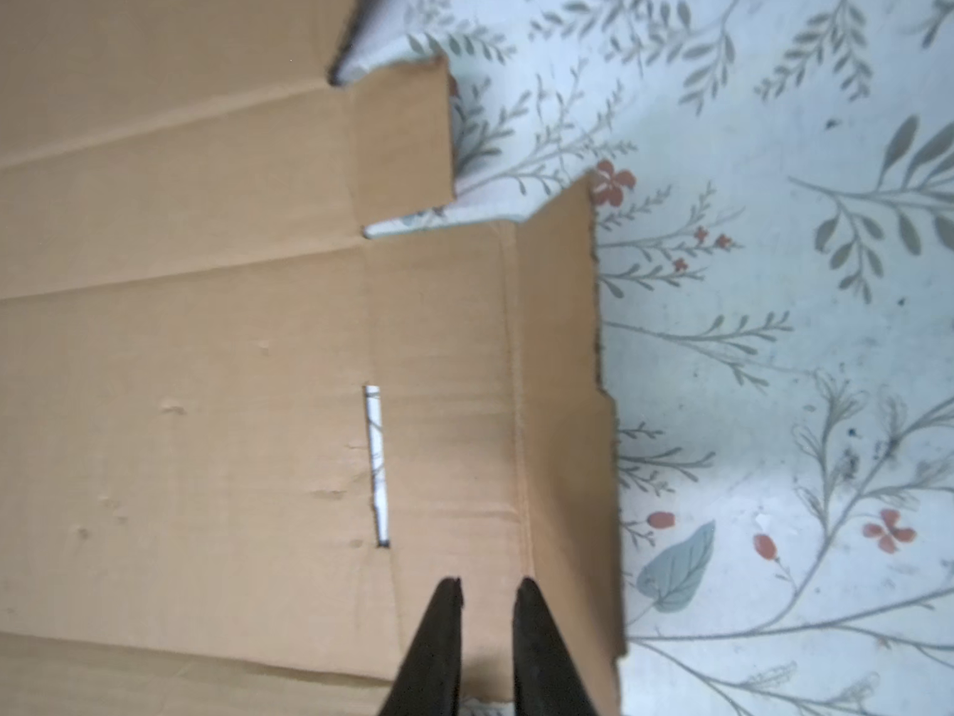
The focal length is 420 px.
Q: Teleop check — nudging the hand 4.7cm forward, would it still be short of the cardboard seen at (160, 311)?
A: yes
Q: up or down in the cam view to aim at the cardboard seen at (160, 311)
Use a full sentence.
A: To point straight at the cardboard seen at (160, 311), the robot's hand shifts in its camera picture up.
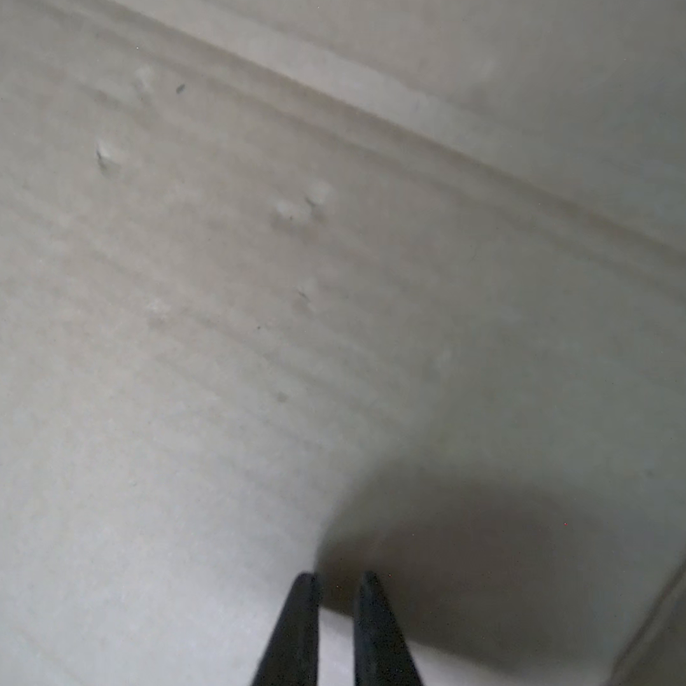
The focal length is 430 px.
Q: Teleop check — nudging the hand 2cm forward, would it still be short of the cardboard seen at (208, 312)?
A: yes
Q: up or down in the cam view to aim at the cardboard seen at (208, 312)
Use a full sentence.
A: To point straight at the cardboard seen at (208, 312), the robot's hand shifts in its camera picture up.
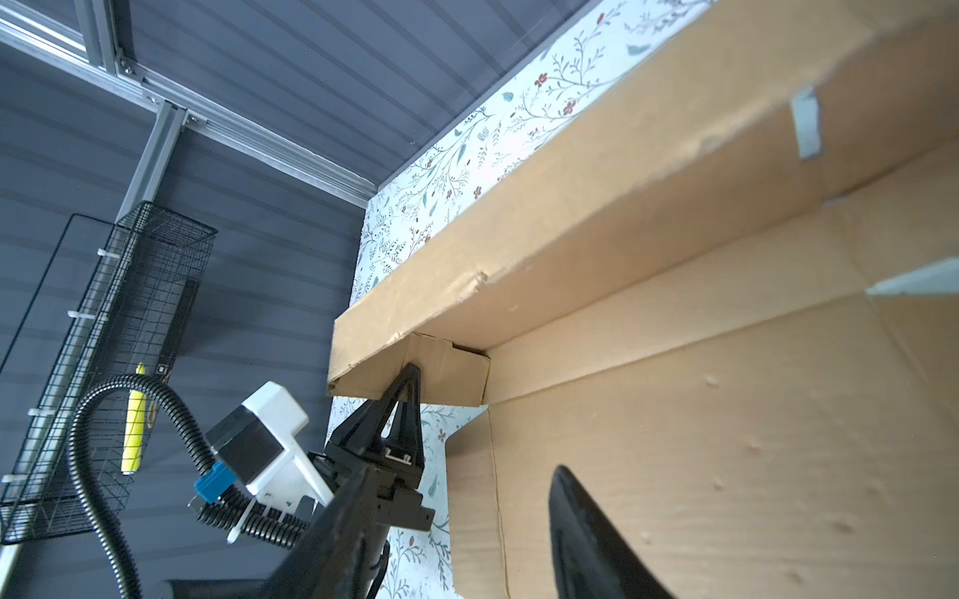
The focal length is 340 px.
Q: Teleop check — nudging the hand 9cm forward, would it still be short of the box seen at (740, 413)?
A: no
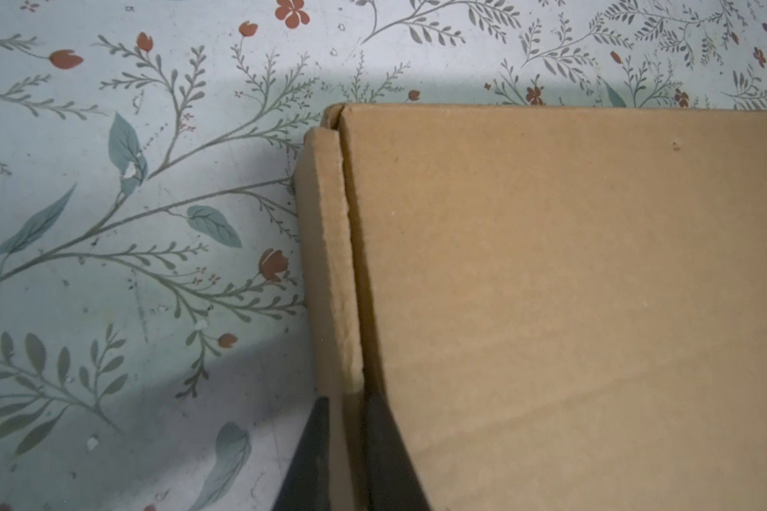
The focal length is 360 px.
Q: Teleop check — nudging the hand 9cm forward, would it still be short of the cardboard seen at (582, 280)?
A: no
